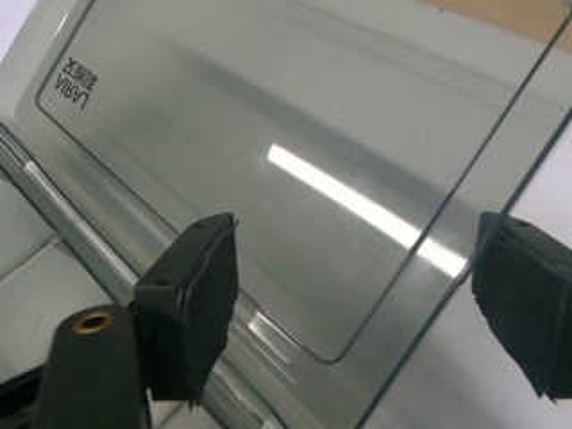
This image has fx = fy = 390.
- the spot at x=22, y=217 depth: 16.4 centimetres
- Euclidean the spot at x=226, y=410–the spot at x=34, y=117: 21.6 centimetres
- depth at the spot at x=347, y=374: 12.5 centimetres
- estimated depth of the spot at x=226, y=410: 7.7 centimetres
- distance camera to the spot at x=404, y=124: 17.3 centimetres
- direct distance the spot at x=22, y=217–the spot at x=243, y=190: 8.8 centimetres
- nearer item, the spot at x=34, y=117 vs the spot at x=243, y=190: the spot at x=243, y=190
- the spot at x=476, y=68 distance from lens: 18.2 centimetres
